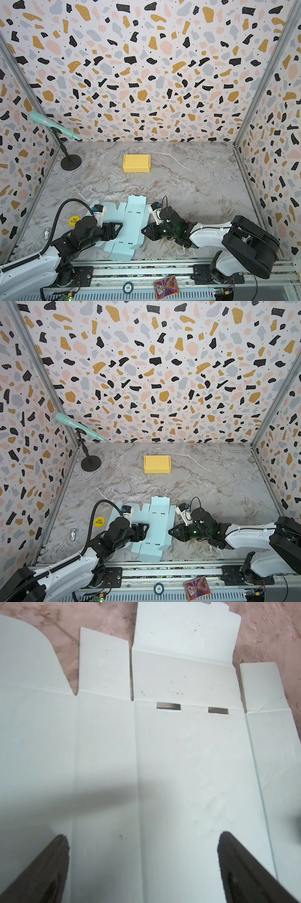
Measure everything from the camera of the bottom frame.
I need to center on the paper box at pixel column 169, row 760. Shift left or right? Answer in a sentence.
Aligning the TCP with the paper box at pixel column 169, row 760 requires a shift to the right.
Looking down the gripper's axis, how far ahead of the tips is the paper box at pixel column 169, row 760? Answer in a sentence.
Along the gripper's pointing direction, the paper box at pixel column 169, row 760 lies ahead of the fingertips by 2.3 in.
